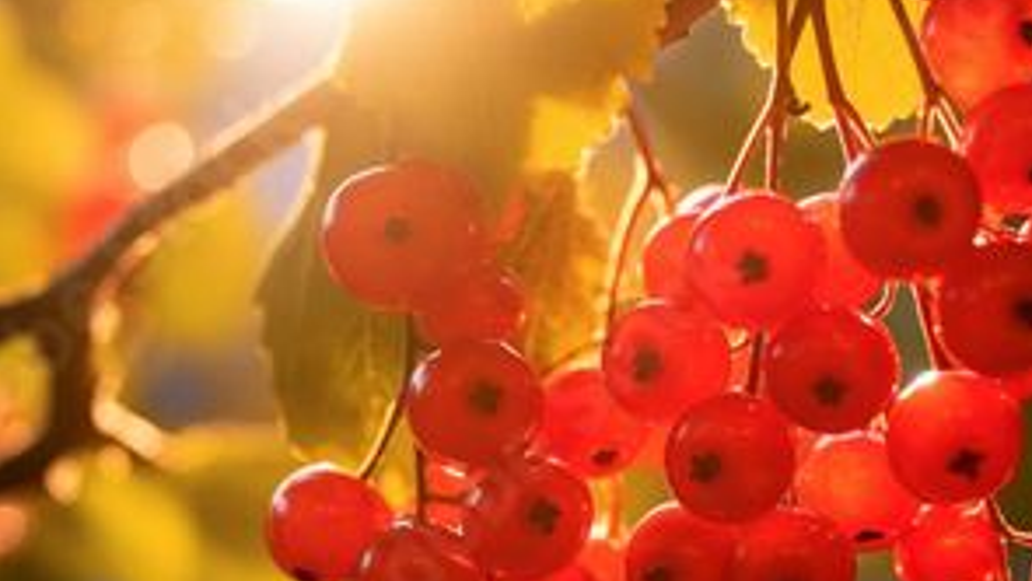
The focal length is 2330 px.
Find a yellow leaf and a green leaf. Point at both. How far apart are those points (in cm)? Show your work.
Yellow leaf: at (848, 19), depth ~ 14.9 cm
Green leaf: at (327, 320), depth ~ 15.5 cm
Difference in the image plane ~ 3.9 cm
Depth difference = 15.5 - 14.9 = 0.6 cm
Distance = sqrt(difference in the image plane**2 + depth difference**2) = sqrt(3.9**2 + 0.6**2) = 3.9 cm
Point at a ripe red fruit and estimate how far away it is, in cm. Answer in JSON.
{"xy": [404, 232], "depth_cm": 13.0}
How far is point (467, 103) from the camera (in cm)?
13.3
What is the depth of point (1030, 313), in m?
0.13
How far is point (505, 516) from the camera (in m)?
0.13
